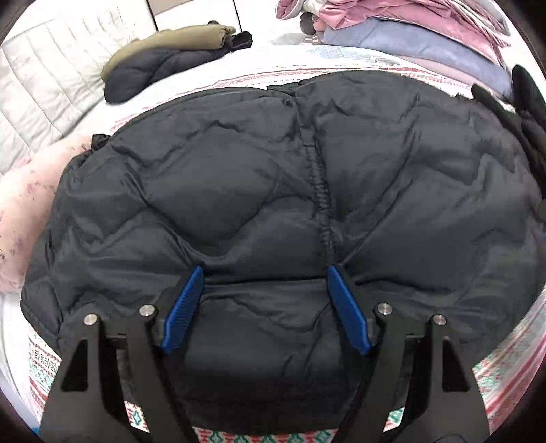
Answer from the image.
How far is the surface at column 173, row 92 beyond the surface at column 188, row 298 as seen from the camera?
Answer:
0.310 m
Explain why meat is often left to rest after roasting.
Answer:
Resting lets the juices settle back through the meat, so less is lost when it is cut.
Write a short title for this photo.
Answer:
Gripper reaching for dark clothing
Order the surface at column 268, row 264 and the surface at column 146, row 324 by distance to the camera: which is closest?
Answer:
the surface at column 146, row 324
Tell me the distance between the camera and the large dark puffy jacket at column 259, row 177.
Answer:
0.133 m
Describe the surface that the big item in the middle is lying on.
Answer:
It is lying on a light cloth with a colourful pattern.
Could you check if the surface at column 339, row 63 is closer to the camera than 0.8 m?
Answer:
yes
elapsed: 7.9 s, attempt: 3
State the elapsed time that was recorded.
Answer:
The elapsed time was 7.9 s.
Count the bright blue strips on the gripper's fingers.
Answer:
There are two bright blue strips.
